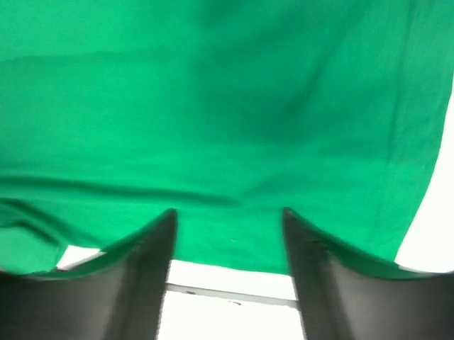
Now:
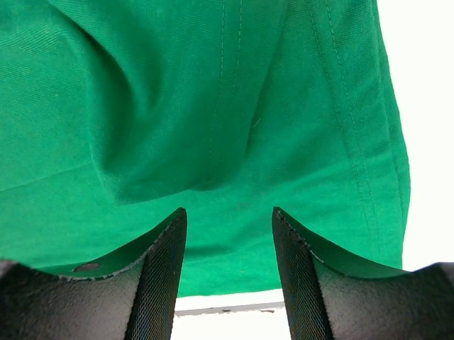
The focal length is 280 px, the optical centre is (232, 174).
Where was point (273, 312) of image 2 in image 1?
[240, 305]
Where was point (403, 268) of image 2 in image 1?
hidden
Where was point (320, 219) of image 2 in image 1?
[336, 193]
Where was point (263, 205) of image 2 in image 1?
[290, 160]
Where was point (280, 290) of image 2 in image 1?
[259, 276]
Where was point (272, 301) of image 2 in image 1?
[244, 290]
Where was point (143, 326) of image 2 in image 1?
on the gripper
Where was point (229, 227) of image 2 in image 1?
[245, 176]
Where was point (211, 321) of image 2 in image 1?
[170, 301]
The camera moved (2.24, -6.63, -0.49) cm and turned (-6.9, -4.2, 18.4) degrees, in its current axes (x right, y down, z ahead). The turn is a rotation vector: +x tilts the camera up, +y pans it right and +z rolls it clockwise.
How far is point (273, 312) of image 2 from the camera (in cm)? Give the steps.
Match in image 1: (240, 305)
Lens distortion: small
With the camera's turn undone = (240, 305) rotated by (6.9, 4.2, -18.4) degrees = (294, 256)
Parallax in y = 256 - 312 = -56 px
Pixels from centre = 256 - 174 = 82 px
Depth = (focal length * move down - pixels from centre * move ahead) / parallax = (280 * (-6.63) - 82 * (-0.49)) / (-56) = (-1856.4 - (-40.18)) / (-56) = -1816.22 / (-56) = 32.4 cm
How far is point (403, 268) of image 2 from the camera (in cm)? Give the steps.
Match in image 1: hidden, so can't triangulate
Estimated depth ~ 23.2 cm
